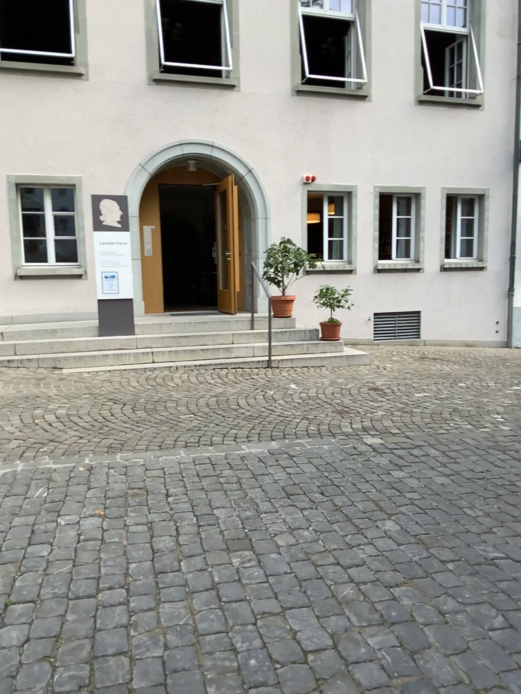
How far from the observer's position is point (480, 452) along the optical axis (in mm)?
4629

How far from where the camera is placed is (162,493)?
3635 millimetres

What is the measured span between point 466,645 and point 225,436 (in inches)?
120

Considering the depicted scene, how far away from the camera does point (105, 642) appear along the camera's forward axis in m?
2.14

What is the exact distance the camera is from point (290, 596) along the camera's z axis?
8.05 feet

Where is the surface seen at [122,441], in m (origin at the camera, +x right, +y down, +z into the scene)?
(-1.14, 0.80, 4.72)

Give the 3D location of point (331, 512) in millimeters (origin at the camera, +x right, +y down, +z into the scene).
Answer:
(407, 982, 3373)

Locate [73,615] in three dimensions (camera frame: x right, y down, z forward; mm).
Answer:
(-754, 1084, 2303)

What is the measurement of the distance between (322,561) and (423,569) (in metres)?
0.47

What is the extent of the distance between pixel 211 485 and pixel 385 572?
1.46 metres

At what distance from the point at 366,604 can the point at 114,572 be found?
114 centimetres

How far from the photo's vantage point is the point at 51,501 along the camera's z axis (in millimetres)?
3473

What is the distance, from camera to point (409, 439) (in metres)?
5.00

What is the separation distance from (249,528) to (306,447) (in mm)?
1672

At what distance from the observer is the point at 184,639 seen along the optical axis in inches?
84.7

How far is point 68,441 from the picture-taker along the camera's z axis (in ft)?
15.3

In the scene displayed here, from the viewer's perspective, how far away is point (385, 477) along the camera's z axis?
159 inches
